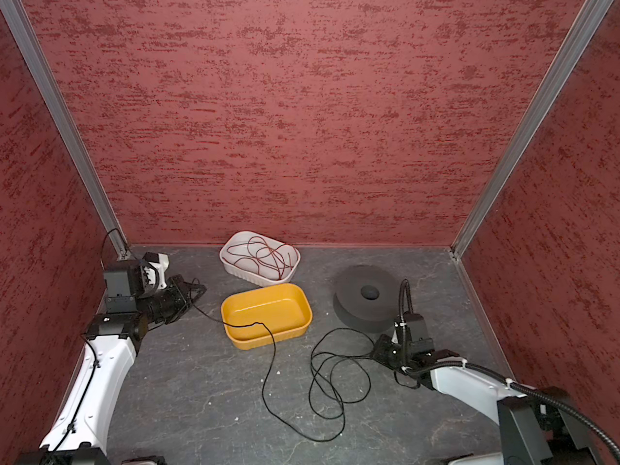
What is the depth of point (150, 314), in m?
0.664
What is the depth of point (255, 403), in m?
0.892
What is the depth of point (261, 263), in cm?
118.9
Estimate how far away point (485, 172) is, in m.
1.040
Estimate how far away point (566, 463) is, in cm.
43.7
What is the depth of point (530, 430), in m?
0.447
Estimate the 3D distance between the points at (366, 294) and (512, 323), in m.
0.416
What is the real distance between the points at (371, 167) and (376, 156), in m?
0.033
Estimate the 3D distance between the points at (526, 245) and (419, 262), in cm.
32.0
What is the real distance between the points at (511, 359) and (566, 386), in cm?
19.4
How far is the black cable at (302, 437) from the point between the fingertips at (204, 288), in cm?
42.0
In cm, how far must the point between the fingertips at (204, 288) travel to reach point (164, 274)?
10.5
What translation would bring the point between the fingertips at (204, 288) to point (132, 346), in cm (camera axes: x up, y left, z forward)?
-8.6, 6.6, -24.1
